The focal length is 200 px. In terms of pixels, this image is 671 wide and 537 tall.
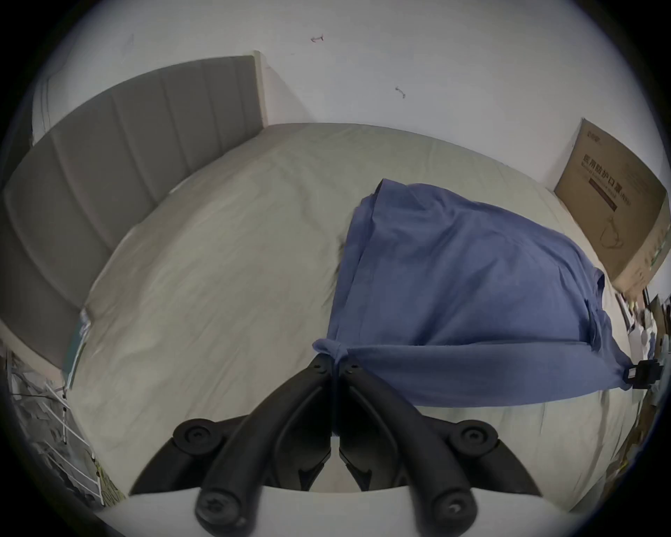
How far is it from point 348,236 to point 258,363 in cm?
17.5

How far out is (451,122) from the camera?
1.861ft

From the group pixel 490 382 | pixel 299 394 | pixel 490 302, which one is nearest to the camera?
pixel 299 394

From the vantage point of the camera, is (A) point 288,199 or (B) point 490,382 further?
(A) point 288,199

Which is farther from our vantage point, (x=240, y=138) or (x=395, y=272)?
(x=240, y=138)

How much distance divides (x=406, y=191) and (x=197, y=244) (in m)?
0.327

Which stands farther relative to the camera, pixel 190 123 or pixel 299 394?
pixel 190 123

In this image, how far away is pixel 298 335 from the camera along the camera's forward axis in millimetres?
176

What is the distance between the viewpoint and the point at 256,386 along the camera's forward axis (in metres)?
0.145

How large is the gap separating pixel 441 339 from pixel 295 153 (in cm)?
49.9

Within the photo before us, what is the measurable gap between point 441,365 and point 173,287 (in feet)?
1.000

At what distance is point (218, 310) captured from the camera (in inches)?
7.39

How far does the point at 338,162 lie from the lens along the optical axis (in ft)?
1.308

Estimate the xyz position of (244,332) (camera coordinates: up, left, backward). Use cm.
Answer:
(-6.1, 9.0, -17.5)

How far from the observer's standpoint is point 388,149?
468 millimetres

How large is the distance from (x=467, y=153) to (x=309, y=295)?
2.552ft

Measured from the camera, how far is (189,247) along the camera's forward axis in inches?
9.64

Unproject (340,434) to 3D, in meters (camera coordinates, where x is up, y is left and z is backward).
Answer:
(-0.086, -0.002, -0.080)

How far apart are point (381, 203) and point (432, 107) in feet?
2.221

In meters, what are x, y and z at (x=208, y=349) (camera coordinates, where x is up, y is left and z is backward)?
(-0.080, 0.127, -0.161)

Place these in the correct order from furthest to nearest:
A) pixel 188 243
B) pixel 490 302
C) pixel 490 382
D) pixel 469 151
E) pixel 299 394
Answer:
pixel 469 151 > pixel 188 243 > pixel 490 302 > pixel 490 382 > pixel 299 394

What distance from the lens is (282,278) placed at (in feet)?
0.702

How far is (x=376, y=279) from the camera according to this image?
0.646ft
